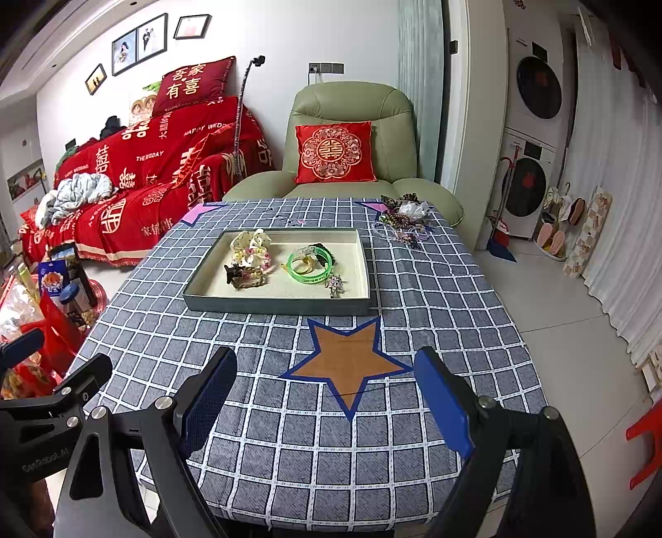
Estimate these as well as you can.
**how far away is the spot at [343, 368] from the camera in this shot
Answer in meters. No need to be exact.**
0.3 m

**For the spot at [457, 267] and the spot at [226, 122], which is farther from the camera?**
the spot at [226, 122]

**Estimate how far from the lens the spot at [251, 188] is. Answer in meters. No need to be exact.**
1.0 m

